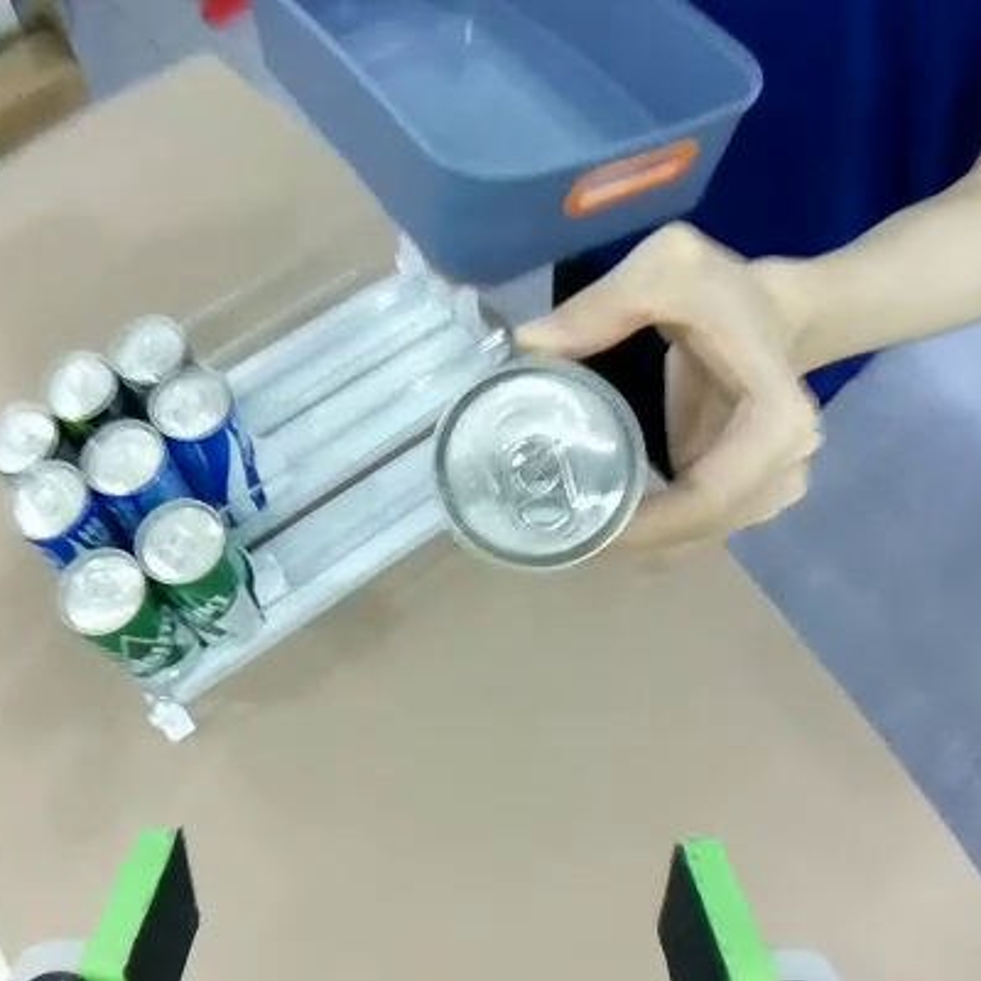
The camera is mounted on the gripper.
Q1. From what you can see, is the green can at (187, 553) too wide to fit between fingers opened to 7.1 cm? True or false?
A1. False

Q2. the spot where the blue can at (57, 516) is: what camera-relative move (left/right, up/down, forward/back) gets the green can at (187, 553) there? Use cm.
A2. 8.4 cm left / 2.4 cm up / 0.9 cm forward

